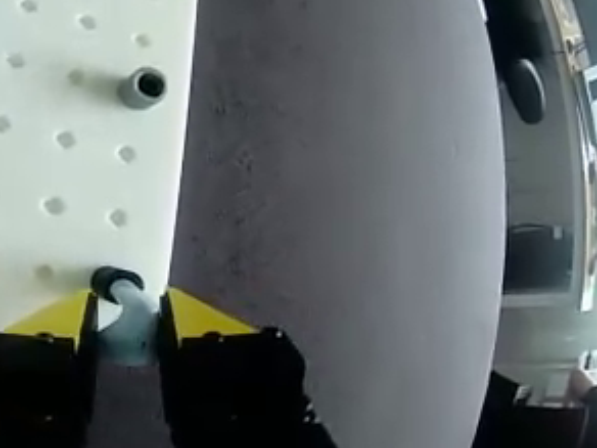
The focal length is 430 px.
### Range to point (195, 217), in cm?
15.1 cm or so.

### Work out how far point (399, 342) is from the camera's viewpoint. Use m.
I'd say 0.250 m.

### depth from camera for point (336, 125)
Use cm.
The camera is 21.1 cm from point (336, 125).

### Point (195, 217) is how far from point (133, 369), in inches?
2.3 in

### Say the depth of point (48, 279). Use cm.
Its depth is about 10.8 cm.

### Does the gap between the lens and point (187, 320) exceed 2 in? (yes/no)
yes

